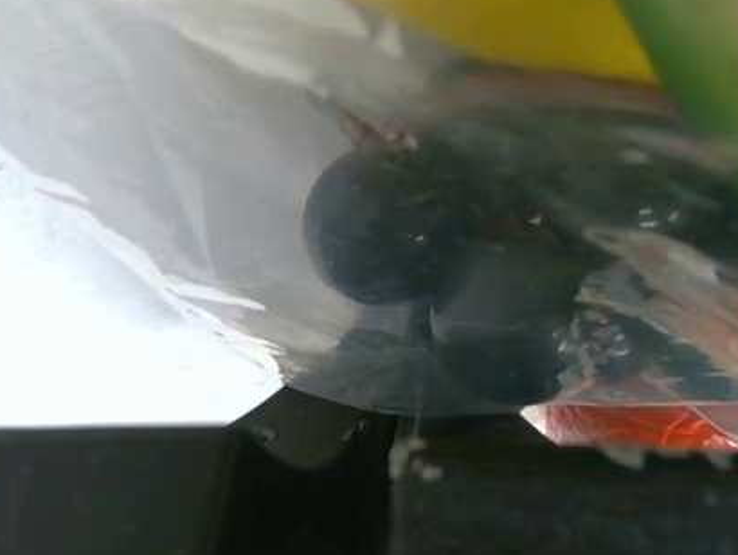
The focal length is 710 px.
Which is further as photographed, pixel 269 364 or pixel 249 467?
pixel 269 364

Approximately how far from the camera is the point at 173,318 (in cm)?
14.6

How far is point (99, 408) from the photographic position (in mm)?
162

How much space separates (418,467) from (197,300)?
118 mm

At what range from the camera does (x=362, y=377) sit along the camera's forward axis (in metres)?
0.095

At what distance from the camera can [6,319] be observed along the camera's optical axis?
0.141 m

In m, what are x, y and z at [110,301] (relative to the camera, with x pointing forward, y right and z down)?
(0.141, -0.049, 0.004)

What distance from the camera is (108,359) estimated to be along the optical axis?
5.98 inches

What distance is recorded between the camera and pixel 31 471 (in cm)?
3.4

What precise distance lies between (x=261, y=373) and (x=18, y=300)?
51mm

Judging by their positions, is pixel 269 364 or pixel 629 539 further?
pixel 269 364

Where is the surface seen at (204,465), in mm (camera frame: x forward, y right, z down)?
(34, -8, 9)

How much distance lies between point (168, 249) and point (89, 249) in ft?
0.045

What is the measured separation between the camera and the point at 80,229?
12.9 cm

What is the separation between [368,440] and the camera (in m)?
0.074

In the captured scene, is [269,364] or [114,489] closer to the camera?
[114,489]

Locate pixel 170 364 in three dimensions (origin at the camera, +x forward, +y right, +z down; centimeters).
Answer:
(15.6, -4.2, 1.8)

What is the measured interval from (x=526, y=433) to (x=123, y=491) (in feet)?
0.169

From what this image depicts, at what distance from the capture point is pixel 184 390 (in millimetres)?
162
